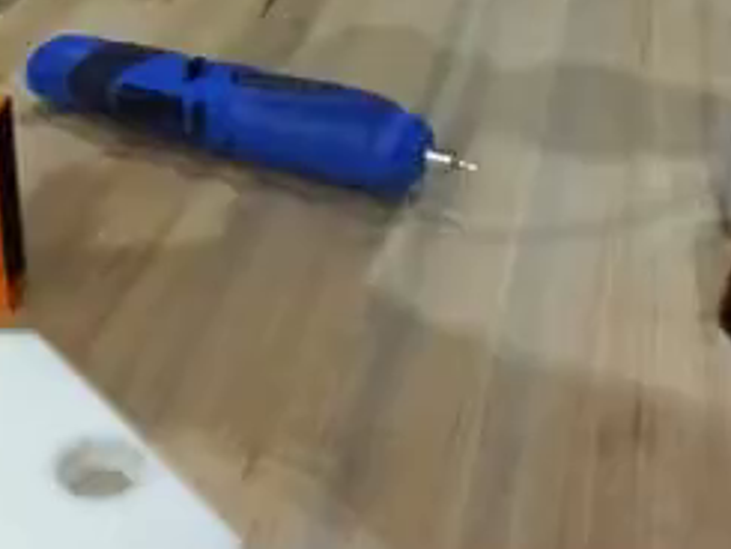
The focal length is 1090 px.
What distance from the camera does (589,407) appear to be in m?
0.416

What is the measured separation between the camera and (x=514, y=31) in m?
0.669

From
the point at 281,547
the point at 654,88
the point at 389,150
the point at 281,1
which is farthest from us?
the point at 281,1

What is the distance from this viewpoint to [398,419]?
1.306ft

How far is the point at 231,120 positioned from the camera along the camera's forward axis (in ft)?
1.621

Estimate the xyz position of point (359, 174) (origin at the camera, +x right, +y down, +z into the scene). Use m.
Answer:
(-0.003, -0.045, 0.489)

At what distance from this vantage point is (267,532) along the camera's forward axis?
35.1 centimetres

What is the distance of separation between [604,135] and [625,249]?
0.329ft

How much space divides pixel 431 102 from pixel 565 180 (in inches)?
3.53

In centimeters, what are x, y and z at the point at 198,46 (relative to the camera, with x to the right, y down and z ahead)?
(-9.6, -13.2, 61.5)

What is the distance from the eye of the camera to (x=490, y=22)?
2.224 feet

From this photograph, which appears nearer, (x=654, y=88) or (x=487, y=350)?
(x=487, y=350)

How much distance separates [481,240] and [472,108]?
0.119m

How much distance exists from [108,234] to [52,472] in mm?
337

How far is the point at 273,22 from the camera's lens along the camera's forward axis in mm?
650

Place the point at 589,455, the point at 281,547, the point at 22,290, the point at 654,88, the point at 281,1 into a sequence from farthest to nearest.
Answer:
the point at 281,1 → the point at 654,88 → the point at 22,290 → the point at 589,455 → the point at 281,547

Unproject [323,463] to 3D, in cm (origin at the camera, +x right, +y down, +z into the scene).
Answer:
(-1.5, 6.4, 37.7)

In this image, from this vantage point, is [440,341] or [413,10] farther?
[413,10]

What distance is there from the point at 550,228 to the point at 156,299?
18.4 cm

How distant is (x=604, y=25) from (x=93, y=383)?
0.432 meters

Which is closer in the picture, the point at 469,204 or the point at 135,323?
the point at 135,323

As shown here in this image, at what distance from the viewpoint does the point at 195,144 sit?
1.691 feet

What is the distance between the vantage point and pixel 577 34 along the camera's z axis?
0.673 metres
